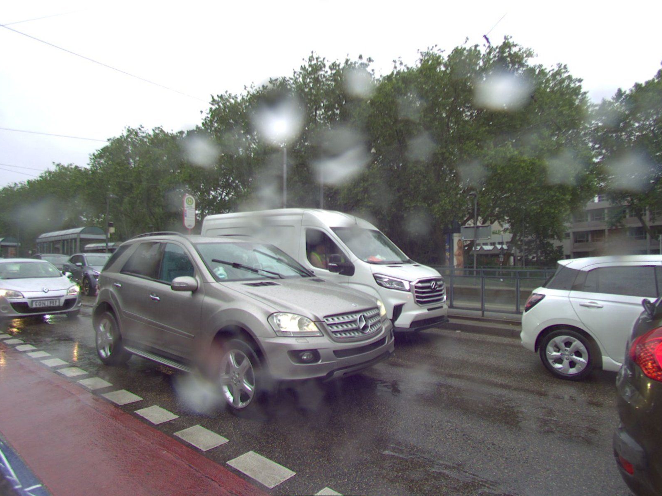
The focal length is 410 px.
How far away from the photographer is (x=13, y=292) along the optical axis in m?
8.93

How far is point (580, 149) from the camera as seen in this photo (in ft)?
109

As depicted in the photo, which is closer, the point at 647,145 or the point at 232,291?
the point at 232,291

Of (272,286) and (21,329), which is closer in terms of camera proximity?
(272,286)

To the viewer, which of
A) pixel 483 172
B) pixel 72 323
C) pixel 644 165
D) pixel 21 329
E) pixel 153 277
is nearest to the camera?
pixel 153 277

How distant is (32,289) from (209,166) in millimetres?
36434

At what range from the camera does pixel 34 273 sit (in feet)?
35.1

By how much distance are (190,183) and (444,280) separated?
40362 mm

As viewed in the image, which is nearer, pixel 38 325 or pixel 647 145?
pixel 38 325

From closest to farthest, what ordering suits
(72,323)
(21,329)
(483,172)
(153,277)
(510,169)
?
(153,277) → (21,329) → (72,323) → (510,169) → (483,172)

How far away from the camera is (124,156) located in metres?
61.9

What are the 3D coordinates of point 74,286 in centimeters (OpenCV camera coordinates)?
(-593, 86, 949)

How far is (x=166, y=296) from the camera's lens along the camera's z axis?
453 centimetres

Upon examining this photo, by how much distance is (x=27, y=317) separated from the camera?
8.90 m

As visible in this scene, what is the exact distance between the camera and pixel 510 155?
2926 centimetres

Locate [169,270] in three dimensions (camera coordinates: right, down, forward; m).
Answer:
(-1.91, 0.26, 4.85)

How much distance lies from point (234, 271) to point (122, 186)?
60.8 m

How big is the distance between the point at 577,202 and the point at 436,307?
104 ft

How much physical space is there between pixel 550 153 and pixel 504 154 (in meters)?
5.92

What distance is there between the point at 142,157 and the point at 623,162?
6007cm

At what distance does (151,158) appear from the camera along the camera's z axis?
171ft

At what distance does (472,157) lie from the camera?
105 feet

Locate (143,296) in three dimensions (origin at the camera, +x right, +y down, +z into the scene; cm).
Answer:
(-222, 57, 486)
